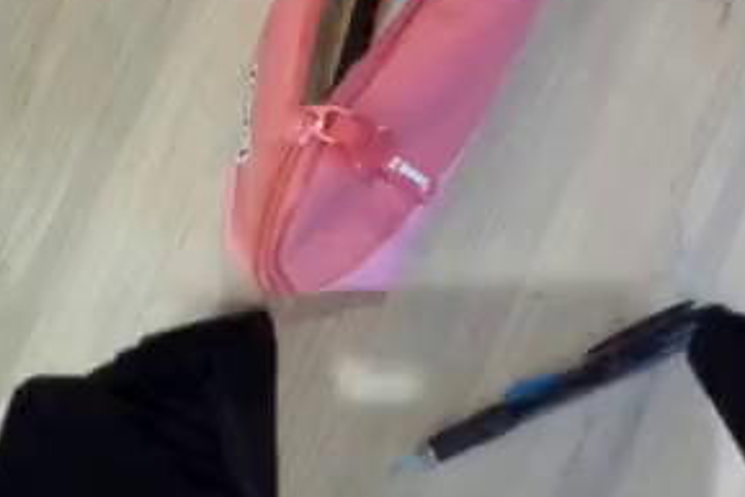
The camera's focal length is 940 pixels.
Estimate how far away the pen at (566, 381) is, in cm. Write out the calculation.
True span: about 13.3 cm
Edges: (399, 465), (699, 315)
Span in the image = sqrt((699 - 399)^2 + (465 - 315)^2) = 335 px
Distance from the camera = focal length * true span / span in the image = 940 * 13.3 / 335 = 37.3 cm
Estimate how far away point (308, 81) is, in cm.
32.6
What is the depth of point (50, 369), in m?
0.411
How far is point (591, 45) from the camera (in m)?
0.398
